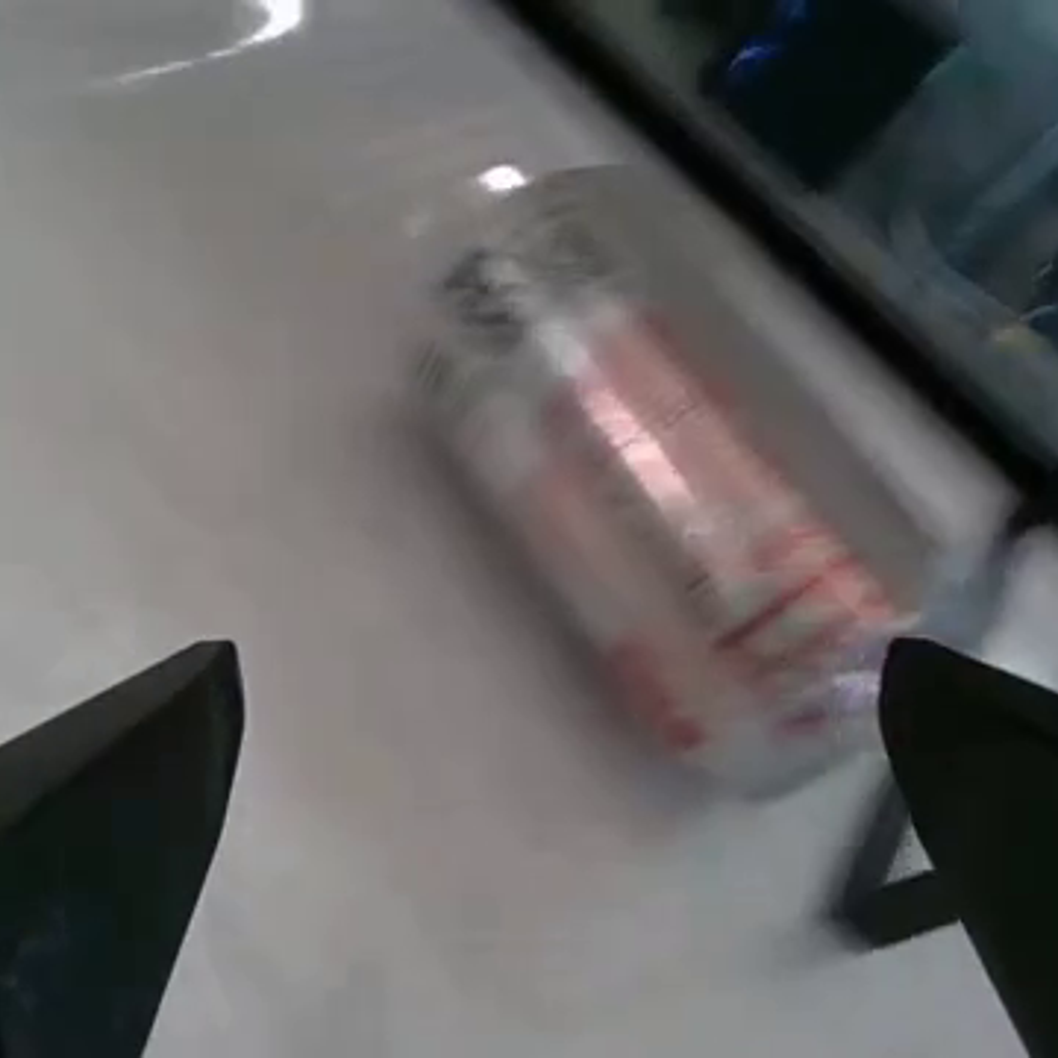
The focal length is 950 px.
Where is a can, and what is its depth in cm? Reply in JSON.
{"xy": [733, 615], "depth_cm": 16.7}
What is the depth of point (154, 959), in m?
0.08
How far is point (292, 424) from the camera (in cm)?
20.4
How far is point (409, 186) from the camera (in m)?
0.27
